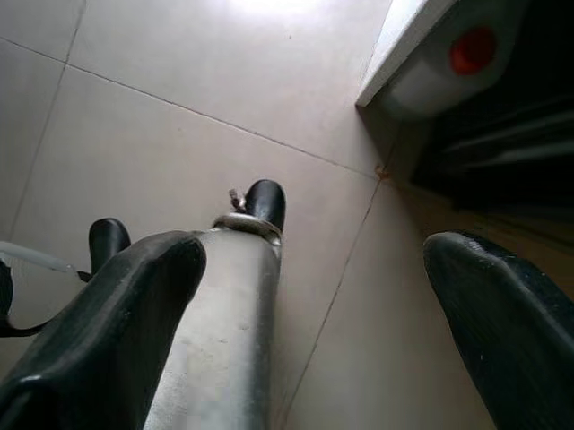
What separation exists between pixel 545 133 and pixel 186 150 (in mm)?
534

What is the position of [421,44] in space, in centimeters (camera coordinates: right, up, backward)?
(14.5, 18.4, -39.3)

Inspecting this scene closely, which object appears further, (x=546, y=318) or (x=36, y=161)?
(x=36, y=161)

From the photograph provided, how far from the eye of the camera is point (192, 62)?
645mm

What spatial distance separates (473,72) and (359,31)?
298 mm

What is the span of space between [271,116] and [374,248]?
302mm

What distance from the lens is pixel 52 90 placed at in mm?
657

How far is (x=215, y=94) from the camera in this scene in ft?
2.129

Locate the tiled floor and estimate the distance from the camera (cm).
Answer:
(180, 116), 65.4 cm

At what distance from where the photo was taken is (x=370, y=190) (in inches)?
25.78

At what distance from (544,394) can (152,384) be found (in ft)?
0.239

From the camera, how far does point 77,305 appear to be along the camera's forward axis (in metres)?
0.063

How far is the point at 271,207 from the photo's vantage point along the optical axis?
605mm

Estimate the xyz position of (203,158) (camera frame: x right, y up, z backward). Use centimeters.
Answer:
(-15.3, 9.9, -65.8)

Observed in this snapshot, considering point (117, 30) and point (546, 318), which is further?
point (117, 30)

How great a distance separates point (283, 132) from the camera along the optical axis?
2.131 ft

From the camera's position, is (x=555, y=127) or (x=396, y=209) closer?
(x=555, y=127)

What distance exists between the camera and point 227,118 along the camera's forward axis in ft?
2.136
